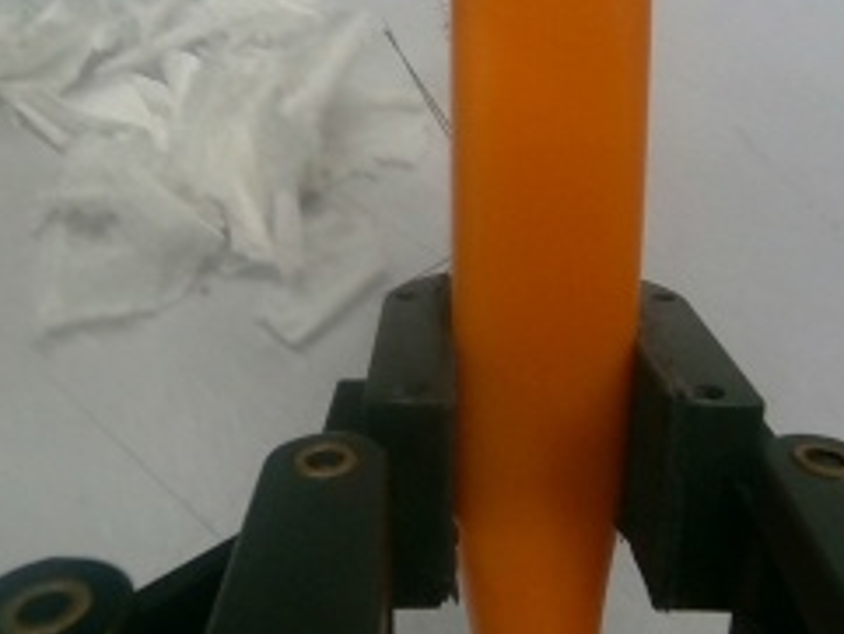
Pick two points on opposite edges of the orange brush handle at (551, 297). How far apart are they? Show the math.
Real span: about 2.0 cm
Edge pixels: (457, 297), (635, 297)
Apparent span = 635 - 457 = 178 px
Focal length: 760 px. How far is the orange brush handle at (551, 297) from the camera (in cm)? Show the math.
Distance = focal length * real span / apparent span = 760 * 2.0 / 178 = 8.5 cm
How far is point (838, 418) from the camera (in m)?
0.182
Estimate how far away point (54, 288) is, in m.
0.221
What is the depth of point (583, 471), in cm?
9.0
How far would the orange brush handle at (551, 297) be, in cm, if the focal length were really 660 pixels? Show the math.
Distance = focal length * real span / apparent span = 660 * 2.0 / 178 = 7.4 cm
